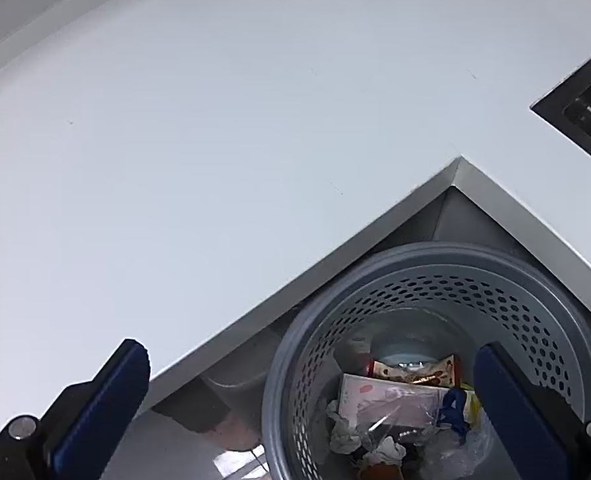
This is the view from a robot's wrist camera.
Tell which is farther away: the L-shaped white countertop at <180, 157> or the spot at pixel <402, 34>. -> the spot at pixel <402, 34>
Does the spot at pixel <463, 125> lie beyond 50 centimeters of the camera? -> no
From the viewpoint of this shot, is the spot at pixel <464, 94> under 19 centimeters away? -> no
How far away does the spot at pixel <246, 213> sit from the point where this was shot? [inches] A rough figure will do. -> approximately 11 inches
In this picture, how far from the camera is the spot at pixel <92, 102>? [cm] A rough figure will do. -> approximately 36 centimeters
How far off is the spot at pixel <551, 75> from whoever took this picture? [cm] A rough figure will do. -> approximately 31 centimeters
